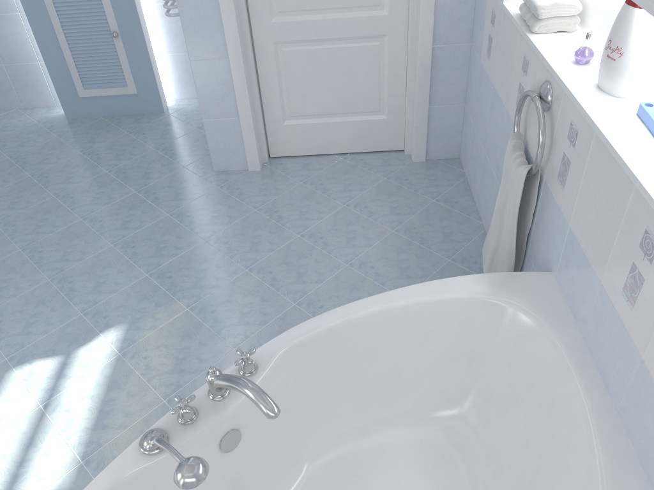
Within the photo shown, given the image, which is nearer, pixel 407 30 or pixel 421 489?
pixel 421 489

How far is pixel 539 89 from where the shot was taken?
186cm

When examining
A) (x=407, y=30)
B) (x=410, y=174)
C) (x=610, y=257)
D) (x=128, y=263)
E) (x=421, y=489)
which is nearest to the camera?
(x=610, y=257)

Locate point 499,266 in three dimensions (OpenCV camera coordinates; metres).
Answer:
(0.69, 0.09, 2.26)

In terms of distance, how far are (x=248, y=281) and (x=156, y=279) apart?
437 millimetres

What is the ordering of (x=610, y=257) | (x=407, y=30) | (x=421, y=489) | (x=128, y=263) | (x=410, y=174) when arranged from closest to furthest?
(x=610, y=257) → (x=421, y=489) → (x=128, y=263) → (x=407, y=30) → (x=410, y=174)

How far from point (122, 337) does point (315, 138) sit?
1591 mm

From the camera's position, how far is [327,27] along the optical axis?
2.90 metres

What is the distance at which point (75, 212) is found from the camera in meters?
3.09

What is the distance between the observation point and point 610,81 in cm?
159

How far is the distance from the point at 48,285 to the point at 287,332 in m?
1.48

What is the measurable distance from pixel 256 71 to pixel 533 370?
2145mm

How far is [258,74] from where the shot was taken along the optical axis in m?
3.09

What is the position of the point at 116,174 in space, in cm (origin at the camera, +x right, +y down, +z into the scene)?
(-125, -42, 337)

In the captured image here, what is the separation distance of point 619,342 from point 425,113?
6.28ft

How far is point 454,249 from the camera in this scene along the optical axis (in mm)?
2669

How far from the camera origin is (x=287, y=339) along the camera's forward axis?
1.72m

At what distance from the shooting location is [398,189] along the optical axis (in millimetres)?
3070

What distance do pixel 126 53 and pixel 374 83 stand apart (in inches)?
67.4

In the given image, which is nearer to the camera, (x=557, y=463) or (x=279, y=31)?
(x=557, y=463)

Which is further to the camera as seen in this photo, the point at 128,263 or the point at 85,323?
the point at 128,263

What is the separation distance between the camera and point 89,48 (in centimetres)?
365

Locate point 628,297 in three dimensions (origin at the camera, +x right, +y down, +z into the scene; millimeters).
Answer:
(733, 128, 1375)
